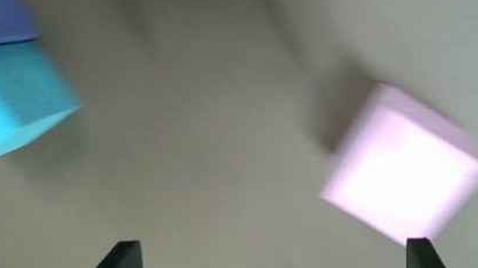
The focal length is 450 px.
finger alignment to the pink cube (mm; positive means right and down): (63, -8)
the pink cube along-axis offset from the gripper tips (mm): 68
